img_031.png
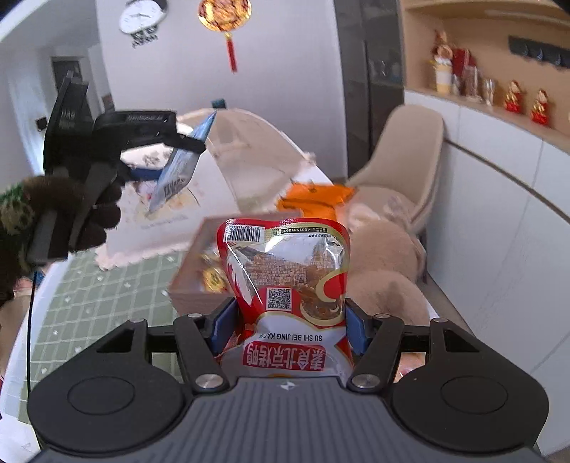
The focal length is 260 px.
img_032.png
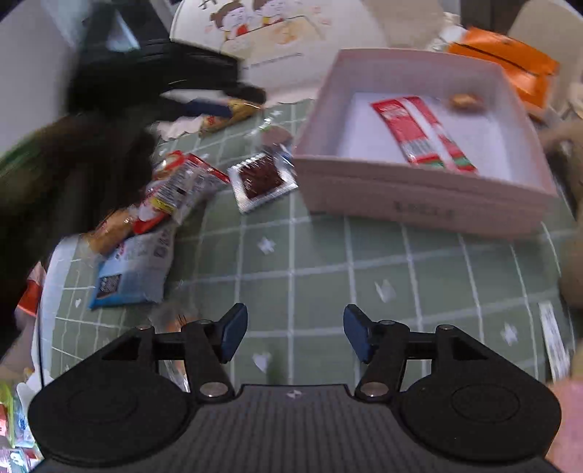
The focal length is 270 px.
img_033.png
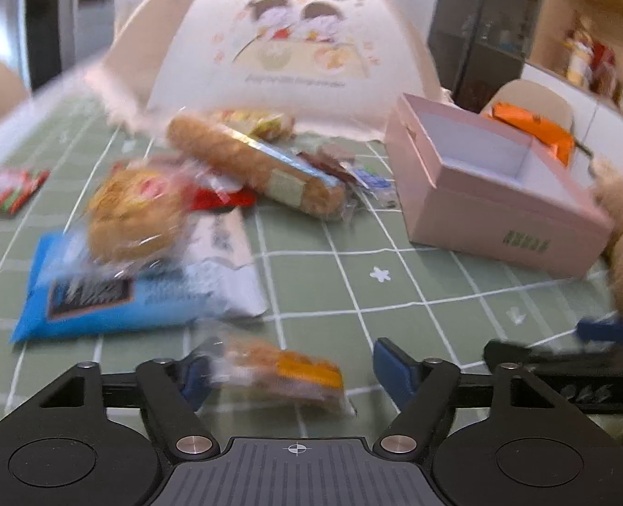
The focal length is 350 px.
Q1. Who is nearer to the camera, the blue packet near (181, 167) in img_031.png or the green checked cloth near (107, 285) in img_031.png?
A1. The blue packet.

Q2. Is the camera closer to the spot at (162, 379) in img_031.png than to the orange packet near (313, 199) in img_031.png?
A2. yes

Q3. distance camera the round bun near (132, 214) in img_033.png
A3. I'd estimate 15.7 centimeters.

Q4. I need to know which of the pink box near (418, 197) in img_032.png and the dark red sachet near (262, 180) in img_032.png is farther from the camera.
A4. The dark red sachet, it's more distant.

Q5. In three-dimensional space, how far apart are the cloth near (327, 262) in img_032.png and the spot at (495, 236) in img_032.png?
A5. Somewhere around 14.1 centimeters.

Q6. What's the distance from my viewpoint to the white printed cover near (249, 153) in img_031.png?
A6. Approximately 67.5 centimeters.

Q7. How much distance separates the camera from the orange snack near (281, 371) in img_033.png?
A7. Approximately 11.8 centimeters.

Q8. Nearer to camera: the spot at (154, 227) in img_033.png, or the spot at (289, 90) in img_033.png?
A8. The spot at (154, 227) in img_033.png is the nearer one.

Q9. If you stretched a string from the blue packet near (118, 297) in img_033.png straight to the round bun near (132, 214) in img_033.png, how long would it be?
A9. Around 4.3 centimeters.

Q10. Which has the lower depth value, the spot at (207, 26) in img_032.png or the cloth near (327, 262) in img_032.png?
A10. The cloth near (327, 262) in img_032.png, I think.

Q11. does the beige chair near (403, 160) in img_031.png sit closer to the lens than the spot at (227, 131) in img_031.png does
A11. no

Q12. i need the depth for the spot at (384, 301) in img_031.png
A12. About 23.9 centimeters from the camera.

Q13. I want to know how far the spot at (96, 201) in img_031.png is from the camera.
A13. The depth is 20.8 centimeters.

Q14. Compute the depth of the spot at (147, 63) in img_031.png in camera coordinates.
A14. The depth is 142.0 centimeters.

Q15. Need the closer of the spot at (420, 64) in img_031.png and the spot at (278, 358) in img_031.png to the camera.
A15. The closer one is the spot at (278, 358) in img_031.png.

